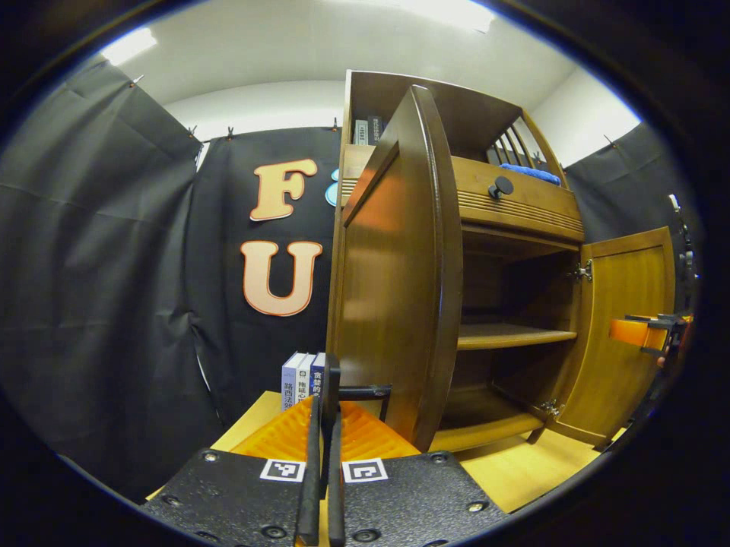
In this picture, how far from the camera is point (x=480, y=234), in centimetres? ~40.1 centimetres
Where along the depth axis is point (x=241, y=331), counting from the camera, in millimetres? ~816 millimetres
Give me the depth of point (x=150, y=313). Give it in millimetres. ~574 millimetres
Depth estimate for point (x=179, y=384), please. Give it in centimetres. ~62.0 centimetres
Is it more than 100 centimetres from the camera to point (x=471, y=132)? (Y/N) N
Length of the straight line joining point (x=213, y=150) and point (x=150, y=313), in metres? ~0.863 metres
